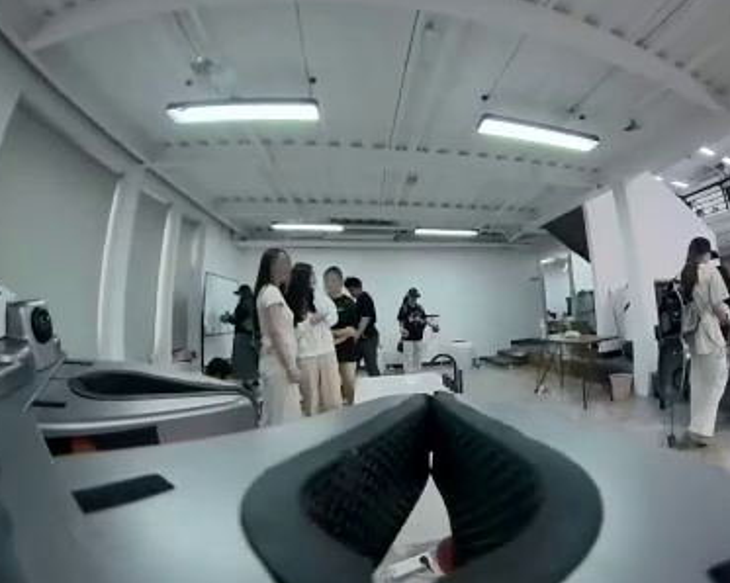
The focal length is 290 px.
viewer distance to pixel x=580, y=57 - 135cm.
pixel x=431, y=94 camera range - 205cm.
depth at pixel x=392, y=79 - 192cm.
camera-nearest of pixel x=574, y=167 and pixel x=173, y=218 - Pixel x=574, y=167.
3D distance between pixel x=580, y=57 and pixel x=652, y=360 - 320cm.
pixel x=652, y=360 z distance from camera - 234cm.
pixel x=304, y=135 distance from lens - 279cm.
